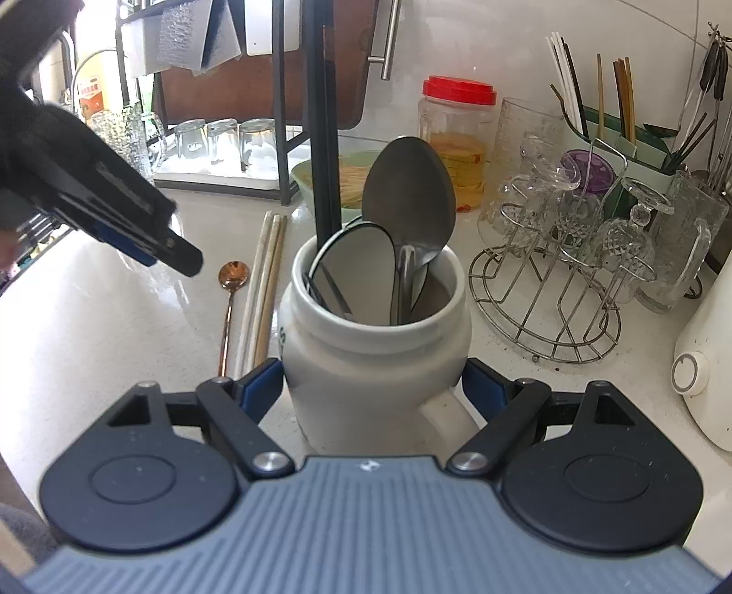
Input: Looking at this photo, what's the depth of the spot at 249,97? Use meters.
Output: 0.429 meters.
Input: Looking at this photo, what's the depth of the heavy crock near 375,347? Use meters.
Output: 0.095 meters.
Input: Looking at this photo, what's the depth of the spot at 641,305? Use meters.
Output: 0.305 meters.
Input: Looking at this photo, what's the depth of the spot at 502,267? Use meters.
Output: 0.337 meters.
Input: Looking at this photo, what's the depth of the spot at 232,134? Use meters.
Output: 0.441 meters.
